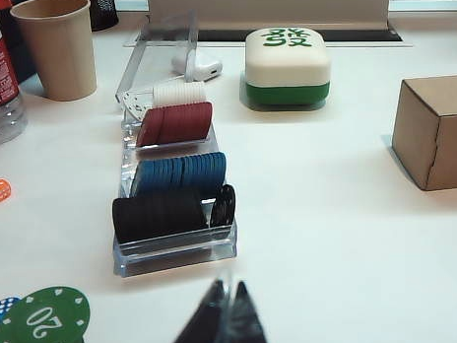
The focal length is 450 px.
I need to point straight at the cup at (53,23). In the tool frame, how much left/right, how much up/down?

Left: 19.8 cm, then down: 4.5 cm.

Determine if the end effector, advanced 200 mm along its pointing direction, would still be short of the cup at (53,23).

Yes.

